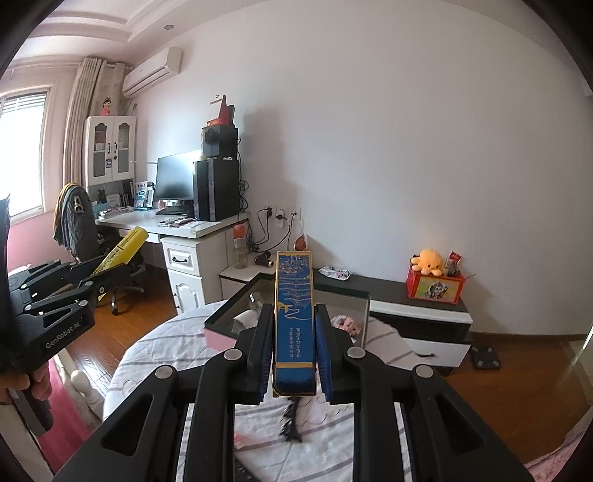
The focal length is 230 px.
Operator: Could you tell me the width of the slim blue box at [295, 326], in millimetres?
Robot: 17 mm
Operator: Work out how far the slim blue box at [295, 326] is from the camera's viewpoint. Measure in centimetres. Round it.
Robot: 10 cm
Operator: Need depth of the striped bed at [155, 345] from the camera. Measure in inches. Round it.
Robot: 14 in
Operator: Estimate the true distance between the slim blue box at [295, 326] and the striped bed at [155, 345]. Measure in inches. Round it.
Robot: 16 in
